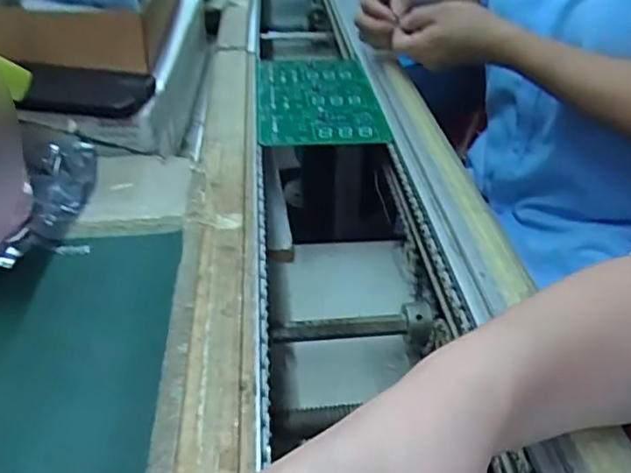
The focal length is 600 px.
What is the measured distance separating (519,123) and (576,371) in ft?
1.655

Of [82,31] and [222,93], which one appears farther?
[222,93]

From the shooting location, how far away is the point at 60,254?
38.9 cm

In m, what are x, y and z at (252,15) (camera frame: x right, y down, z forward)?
(-0.097, -0.345, 0.940)

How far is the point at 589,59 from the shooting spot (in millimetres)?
528

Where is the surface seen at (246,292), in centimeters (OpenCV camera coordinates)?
(-4.2, 3.4, 36.6)

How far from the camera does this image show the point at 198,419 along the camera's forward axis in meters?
0.283

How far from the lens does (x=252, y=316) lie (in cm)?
35.0

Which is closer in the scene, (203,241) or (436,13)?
(203,241)

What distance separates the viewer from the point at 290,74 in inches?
26.74

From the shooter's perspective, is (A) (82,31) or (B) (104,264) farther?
(A) (82,31)

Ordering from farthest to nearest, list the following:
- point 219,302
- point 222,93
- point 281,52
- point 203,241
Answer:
point 281,52
point 222,93
point 203,241
point 219,302

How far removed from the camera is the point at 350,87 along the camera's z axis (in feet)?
2.149

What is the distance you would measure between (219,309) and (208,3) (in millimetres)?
669

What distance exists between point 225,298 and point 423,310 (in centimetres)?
16.8

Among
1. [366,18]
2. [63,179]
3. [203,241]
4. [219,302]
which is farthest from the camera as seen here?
[366,18]

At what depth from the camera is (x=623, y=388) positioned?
0.855ft

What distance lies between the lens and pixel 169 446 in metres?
0.271

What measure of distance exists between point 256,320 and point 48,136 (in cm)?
24.0

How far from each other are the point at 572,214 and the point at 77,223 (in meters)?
0.506

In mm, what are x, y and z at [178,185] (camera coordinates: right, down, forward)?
(-104, -39, 461)

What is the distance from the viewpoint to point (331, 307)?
0.548 metres

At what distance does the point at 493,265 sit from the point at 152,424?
22.3 centimetres
